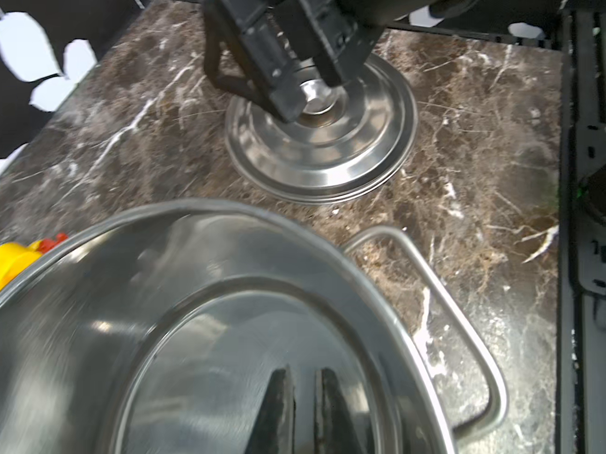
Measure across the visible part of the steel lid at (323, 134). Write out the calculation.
Physical size ~ 25.3 cm
Edge pixels: (239, 172), (412, 95)
Size in the image = sqrt((412 - 239)**2 + (172 - 95)**2) = 189 px
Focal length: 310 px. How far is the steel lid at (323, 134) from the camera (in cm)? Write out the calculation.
Depth = focal length * physical size / size in the image = 310 * 25.3 / 189 = 41.5 cm
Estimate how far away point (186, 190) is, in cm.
40.2
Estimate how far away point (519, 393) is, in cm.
26.6
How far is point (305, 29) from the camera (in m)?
0.142
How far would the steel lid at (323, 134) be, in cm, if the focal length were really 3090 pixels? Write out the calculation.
Depth = focal length * physical size / size in the image = 3090 * 25.3 / 189 = 413.6 cm
